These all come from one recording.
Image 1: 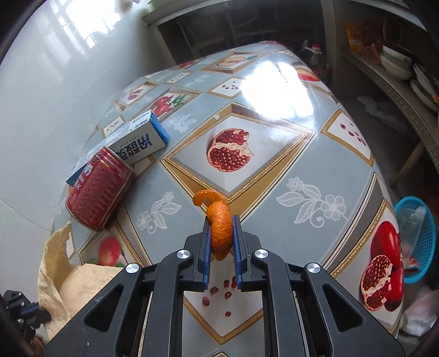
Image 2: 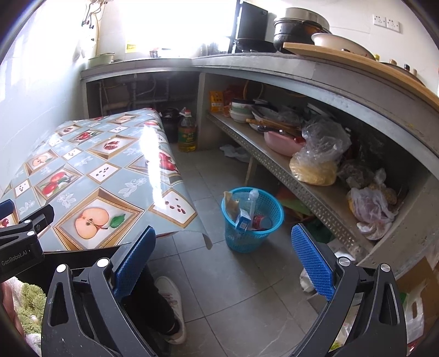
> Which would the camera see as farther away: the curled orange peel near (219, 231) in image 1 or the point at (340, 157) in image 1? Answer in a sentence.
The point at (340, 157) in image 1 lies farther out.
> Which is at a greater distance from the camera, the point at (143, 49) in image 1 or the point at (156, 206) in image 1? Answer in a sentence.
The point at (143, 49) in image 1, it's more distant.
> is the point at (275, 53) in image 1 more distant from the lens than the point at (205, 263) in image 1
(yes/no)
yes
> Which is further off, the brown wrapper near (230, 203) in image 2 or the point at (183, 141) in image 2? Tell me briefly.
The point at (183, 141) in image 2.
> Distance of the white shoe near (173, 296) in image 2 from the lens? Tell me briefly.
About 0.46 m from the camera.
